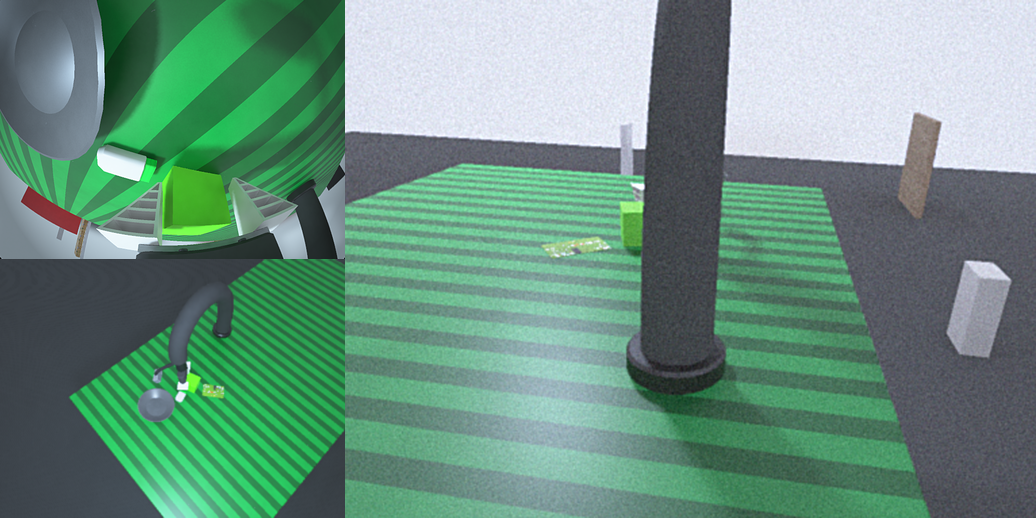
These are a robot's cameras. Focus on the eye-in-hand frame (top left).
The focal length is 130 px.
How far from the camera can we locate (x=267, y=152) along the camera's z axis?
0.347ft

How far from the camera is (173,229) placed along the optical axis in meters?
0.084

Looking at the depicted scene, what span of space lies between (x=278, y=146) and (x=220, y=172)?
0.210 feet

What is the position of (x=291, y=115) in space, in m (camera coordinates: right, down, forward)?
(0.098, -0.011, 0.080)

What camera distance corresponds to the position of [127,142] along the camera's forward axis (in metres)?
0.098

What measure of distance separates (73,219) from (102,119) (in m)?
1.908

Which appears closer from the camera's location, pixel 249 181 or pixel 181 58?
pixel 181 58

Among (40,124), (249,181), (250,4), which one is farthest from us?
(249,181)

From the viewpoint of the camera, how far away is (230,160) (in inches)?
4.33

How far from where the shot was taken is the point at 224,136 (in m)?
0.093

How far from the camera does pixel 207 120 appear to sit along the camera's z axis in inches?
3.34

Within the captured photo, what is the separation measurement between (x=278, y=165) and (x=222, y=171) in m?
0.078

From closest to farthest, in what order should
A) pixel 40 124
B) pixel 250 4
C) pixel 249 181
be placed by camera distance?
pixel 250 4 < pixel 40 124 < pixel 249 181

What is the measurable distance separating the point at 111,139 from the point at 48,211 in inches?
75.15

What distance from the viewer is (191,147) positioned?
0.099 metres

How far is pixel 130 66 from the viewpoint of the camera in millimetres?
64

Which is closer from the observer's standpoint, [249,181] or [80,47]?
[80,47]

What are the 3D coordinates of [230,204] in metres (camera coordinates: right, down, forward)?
(0.096, 0.125, 0.184)

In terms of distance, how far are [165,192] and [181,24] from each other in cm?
12.2

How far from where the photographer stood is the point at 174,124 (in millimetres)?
87

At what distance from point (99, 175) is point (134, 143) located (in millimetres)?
76

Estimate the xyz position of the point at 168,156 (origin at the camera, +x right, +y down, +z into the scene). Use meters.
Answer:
(-0.004, 0.022, 0.106)
